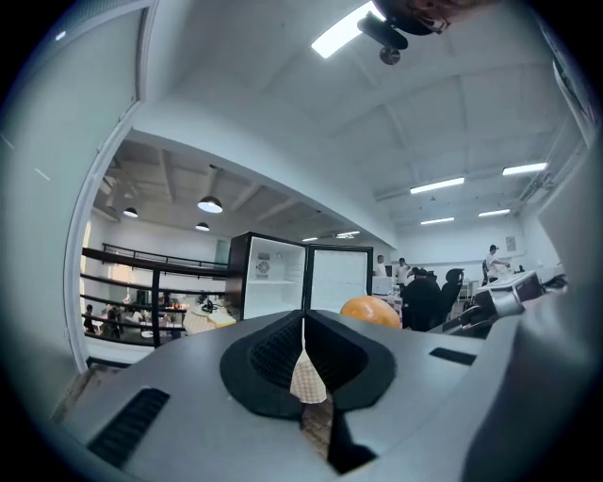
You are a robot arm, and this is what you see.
Locate the open fridge with one point.
(301, 277)

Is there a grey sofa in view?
no

